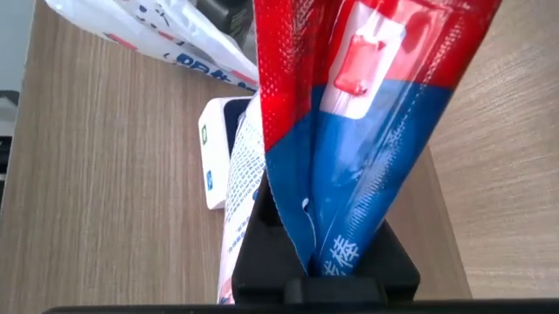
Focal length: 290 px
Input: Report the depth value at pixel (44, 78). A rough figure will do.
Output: The depth is 25 centimetres.
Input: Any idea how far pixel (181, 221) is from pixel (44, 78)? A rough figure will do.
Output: 17 centimetres
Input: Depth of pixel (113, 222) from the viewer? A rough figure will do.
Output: Its depth is about 24 centimetres.
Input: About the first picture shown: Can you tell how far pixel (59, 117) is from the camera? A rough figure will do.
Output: Estimated at 24 centimetres.
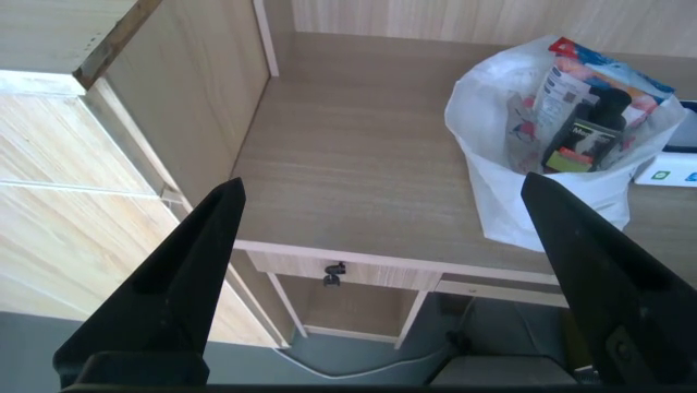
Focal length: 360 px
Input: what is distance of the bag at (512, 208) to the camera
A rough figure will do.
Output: Somewhere near 40 centimetres.
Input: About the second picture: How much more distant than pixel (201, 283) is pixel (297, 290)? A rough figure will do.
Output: It's 73 centimetres farther away.
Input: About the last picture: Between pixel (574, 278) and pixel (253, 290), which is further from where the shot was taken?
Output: I think pixel (253, 290).
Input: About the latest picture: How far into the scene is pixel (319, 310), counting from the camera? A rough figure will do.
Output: The depth is 96 centimetres.
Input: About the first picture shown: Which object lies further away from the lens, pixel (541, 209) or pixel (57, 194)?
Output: Pixel (541, 209) lies farther out.
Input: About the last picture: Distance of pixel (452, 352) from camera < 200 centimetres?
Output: yep
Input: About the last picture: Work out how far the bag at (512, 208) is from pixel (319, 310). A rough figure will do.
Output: Roughly 68 centimetres in a straight line.
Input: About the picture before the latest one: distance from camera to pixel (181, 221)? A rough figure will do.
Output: That's 26 centimetres.
